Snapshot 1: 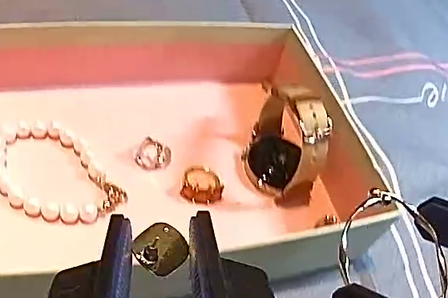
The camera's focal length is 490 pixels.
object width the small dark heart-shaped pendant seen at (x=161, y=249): 0.014 meters
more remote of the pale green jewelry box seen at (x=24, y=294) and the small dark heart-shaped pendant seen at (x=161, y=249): the pale green jewelry box
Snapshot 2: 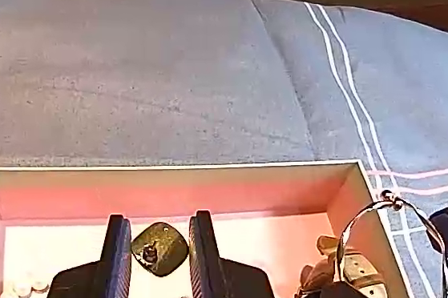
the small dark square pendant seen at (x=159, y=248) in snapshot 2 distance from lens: 0.125 meters
